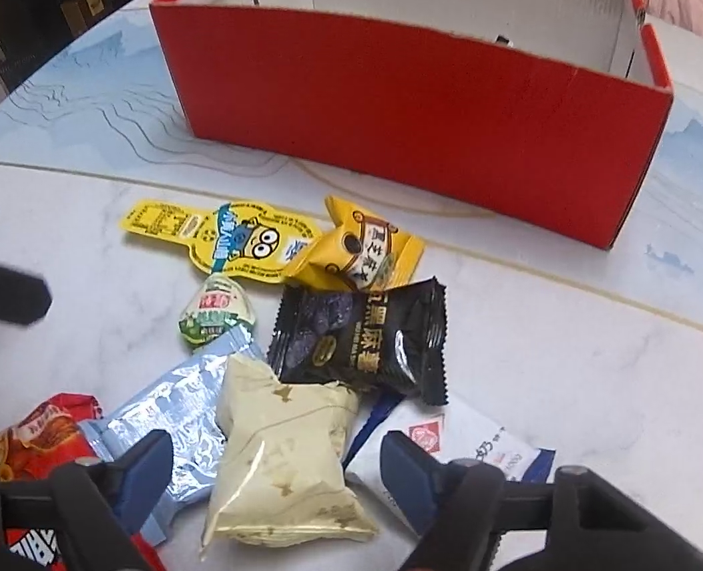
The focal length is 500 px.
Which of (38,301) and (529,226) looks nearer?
(38,301)

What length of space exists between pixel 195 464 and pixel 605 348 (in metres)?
0.196

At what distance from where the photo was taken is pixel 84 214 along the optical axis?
0.953 ft

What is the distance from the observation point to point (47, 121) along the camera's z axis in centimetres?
36.9

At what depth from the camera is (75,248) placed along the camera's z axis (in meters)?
0.273

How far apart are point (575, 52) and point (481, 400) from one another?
0.316 metres

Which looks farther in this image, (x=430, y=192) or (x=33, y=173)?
(x=33, y=173)

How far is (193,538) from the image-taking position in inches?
6.90

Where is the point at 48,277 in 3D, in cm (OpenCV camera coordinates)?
(-18.1, -0.8, 26.0)

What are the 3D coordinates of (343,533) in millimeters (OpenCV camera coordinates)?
(-1, 91, 167)

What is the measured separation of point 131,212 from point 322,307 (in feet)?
0.464

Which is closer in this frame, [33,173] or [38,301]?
[38,301]

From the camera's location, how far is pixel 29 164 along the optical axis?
333mm

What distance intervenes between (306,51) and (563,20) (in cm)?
24.6

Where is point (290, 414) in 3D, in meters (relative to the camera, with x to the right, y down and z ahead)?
(-0.020, 0.042, 0.159)

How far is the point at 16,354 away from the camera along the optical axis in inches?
9.00

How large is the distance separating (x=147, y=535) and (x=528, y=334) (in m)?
0.192

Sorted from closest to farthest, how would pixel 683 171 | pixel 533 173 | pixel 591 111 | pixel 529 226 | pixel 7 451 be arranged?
1. pixel 7 451
2. pixel 591 111
3. pixel 533 173
4. pixel 529 226
5. pixel 683 171

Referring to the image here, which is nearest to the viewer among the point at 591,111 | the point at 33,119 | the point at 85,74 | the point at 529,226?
the point at 591,111

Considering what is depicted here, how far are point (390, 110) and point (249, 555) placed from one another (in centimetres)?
21.7

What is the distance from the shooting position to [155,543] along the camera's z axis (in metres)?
0.167

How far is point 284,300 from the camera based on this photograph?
232 mm

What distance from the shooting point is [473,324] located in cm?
23.3
